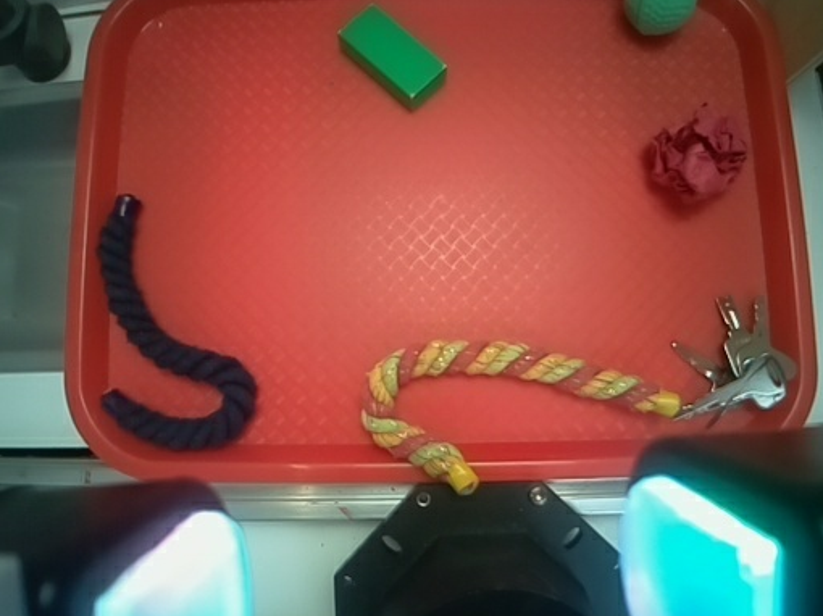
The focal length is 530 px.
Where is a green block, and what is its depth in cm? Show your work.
Pixel: (392, 55)
Edges: (352, 19), (434, 92)
Apparent span = √((434 − 352)² + (92 − 19)²) = 110 px
Actual span ≈ 6.4 cm
Depth = focal length × actual span / apparent span = 530 × 6.4 / 110 = 30.8 cm
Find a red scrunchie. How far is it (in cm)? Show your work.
Pixel: (694, 157)
Edges: (653, 185), (740, 132)
Apparent span = √((740 − 653)² + (185 − 132)²) = 102 px
Actual span ≈ 5.7 cm
Depth = focal length × actual span / apparent span = 530 × 5.7 / 102 = 29.6 cm
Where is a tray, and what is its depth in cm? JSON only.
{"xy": [431, 224], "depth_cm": 30.1}
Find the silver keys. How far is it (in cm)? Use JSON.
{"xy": [735, 368], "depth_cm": 29.1}
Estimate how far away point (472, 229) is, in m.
0.302
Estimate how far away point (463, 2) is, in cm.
31.3
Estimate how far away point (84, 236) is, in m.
0.282
